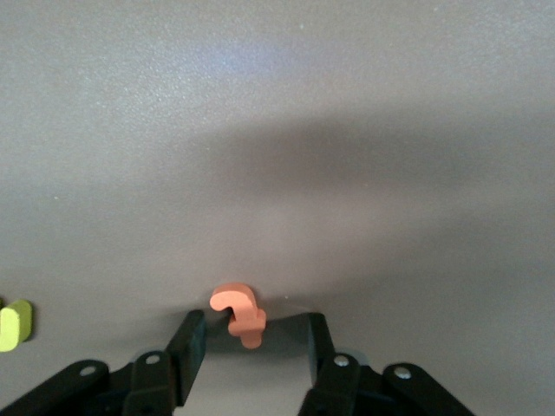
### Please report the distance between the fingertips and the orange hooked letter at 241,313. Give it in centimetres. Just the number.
2.4

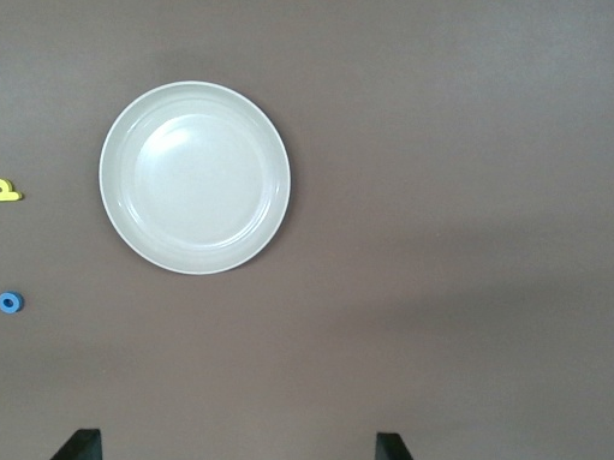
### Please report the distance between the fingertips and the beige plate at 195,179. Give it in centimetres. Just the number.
38.2

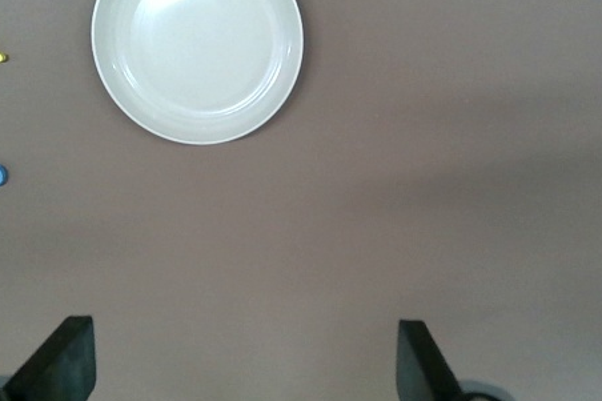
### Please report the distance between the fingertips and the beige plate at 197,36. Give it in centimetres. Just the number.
38.3

